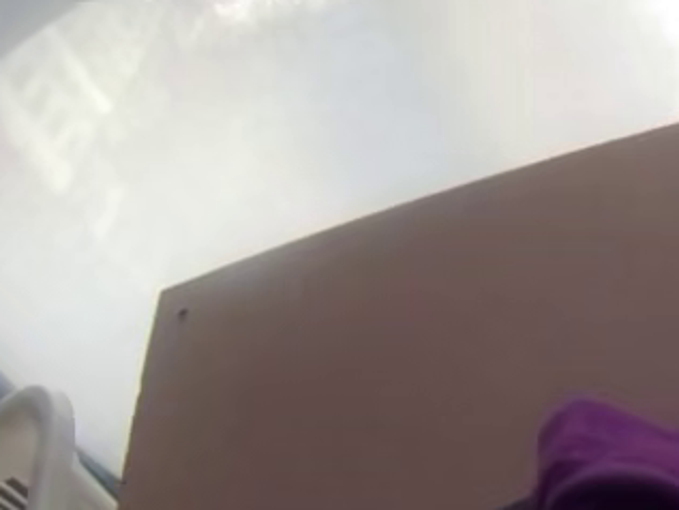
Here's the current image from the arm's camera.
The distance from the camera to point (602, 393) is 26 cm.
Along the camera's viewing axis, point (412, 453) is 28 cm out.
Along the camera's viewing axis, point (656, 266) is 29 cm out.
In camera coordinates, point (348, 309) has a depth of 36 cm.
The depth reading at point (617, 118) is 50 cm.
